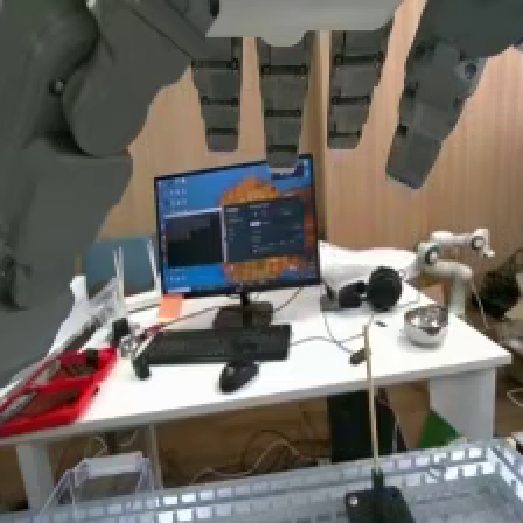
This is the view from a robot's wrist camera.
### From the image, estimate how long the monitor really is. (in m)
In the real world, the longest dimension of the monitor is about 0.537 metres.

